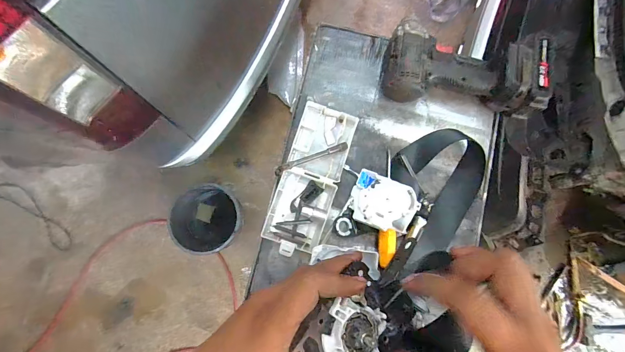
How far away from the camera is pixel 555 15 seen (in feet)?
3.086

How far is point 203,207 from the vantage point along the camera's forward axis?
4.066 ft

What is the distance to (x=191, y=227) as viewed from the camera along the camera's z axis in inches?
48.27

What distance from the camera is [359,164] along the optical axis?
488 millimetres

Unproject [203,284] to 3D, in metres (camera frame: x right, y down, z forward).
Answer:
(-0.468, 0.468, 1.309)

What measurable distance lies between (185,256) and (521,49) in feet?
4.287

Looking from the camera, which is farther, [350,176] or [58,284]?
[58,284]

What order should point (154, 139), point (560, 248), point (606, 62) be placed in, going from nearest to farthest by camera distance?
point (606, 62) < point (154, 139) < point (560, 248)

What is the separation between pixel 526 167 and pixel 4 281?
1.936 m

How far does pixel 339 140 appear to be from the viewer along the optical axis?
48.4 centimetres

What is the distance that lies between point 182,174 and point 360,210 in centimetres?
111.4

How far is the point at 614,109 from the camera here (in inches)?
28.73

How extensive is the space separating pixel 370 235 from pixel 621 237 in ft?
3.333

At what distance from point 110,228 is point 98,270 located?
216mm

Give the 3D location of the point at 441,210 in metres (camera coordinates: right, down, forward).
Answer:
(0.203, 0.054, 0.477)

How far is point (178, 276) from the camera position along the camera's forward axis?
1294mm

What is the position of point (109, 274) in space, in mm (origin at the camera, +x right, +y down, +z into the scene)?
(-920, 446, 1375)

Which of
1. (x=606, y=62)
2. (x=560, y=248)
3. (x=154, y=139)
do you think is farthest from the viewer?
(x=560, y=248)

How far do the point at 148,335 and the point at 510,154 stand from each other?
5.159 feet

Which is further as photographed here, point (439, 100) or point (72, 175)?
point (72, 175)

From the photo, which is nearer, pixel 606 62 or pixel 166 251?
pixel 606 62

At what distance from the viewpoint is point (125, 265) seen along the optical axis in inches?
54.52

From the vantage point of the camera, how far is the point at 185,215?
3.959ft
